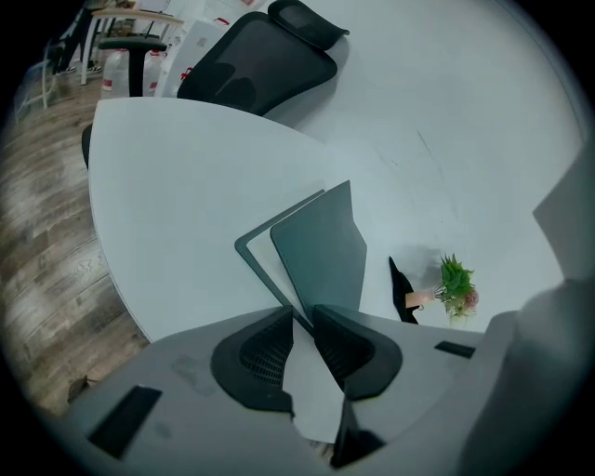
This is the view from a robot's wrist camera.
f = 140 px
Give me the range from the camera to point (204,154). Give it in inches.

4.0 in.

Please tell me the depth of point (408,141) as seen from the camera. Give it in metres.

0.334 m.

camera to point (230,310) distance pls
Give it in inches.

3.1 in.

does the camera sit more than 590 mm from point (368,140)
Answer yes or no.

No.

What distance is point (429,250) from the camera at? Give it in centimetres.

42.9 cm.

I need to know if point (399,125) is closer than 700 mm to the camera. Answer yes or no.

Yes.

